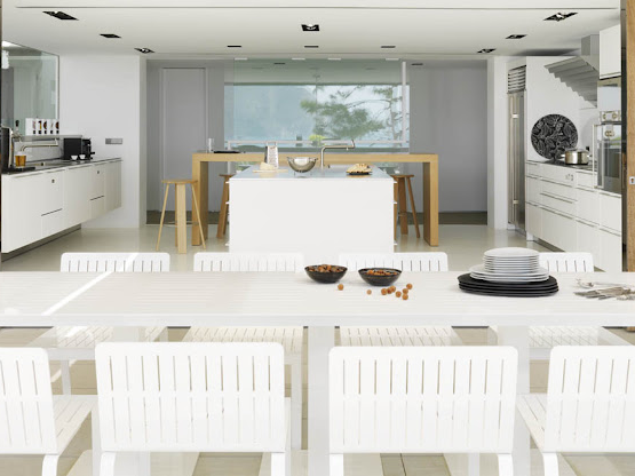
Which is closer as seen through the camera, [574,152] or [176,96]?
[574,152]

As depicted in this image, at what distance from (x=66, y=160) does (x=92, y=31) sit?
6.13 ft

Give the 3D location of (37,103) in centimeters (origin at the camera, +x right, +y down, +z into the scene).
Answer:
(-339, -163, 1064)

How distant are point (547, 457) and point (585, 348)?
0.33 meters

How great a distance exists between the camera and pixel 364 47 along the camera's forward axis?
34.9 feet

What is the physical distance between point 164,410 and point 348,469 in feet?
4.26

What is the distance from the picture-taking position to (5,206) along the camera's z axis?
7258 millimetres

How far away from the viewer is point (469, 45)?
1028cm

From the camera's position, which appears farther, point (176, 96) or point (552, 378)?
point (176, 96)

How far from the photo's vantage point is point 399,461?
3472 millimetres

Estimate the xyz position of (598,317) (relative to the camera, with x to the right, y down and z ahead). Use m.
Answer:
(0.83, 0.24, 2.62)

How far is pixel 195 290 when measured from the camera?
3.07 m

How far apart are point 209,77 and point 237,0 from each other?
6.38m

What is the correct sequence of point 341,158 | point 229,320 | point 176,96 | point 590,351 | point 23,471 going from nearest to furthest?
point 590,351 → point 229,320 → point 23,471 → point 341,158 → point 176,96

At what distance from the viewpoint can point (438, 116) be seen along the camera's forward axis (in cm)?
1386

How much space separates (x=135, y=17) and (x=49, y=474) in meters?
6.59

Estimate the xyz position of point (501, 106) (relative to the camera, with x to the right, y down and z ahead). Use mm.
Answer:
(2416, -1718, 11608)

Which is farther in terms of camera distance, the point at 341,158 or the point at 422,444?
the point at 341,158

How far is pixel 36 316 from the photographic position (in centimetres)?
262

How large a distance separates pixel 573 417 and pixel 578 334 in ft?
5.07

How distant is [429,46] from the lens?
10.5 meters

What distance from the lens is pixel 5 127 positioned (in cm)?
849

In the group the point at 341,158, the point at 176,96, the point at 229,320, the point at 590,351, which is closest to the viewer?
the point at 590,351
